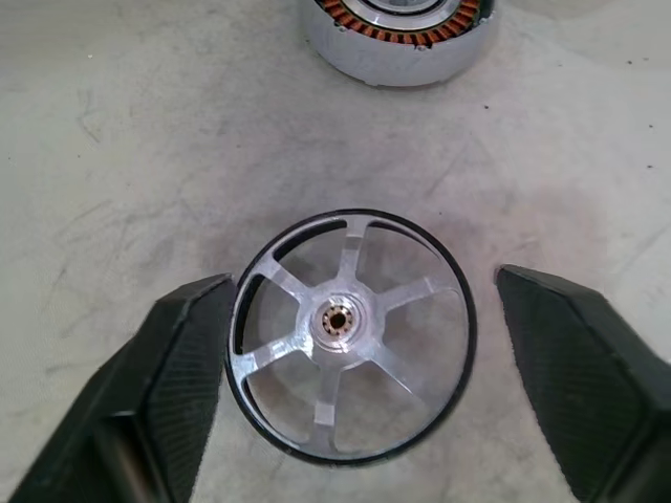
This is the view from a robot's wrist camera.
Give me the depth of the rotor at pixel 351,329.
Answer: about 116 mm
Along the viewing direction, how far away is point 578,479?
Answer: about 69 mm
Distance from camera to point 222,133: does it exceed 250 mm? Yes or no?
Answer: no
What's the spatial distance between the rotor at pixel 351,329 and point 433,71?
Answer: about 108 mm
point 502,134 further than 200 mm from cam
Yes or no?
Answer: no
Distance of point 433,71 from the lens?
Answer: about 161 mm
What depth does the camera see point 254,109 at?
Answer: about 164 mm
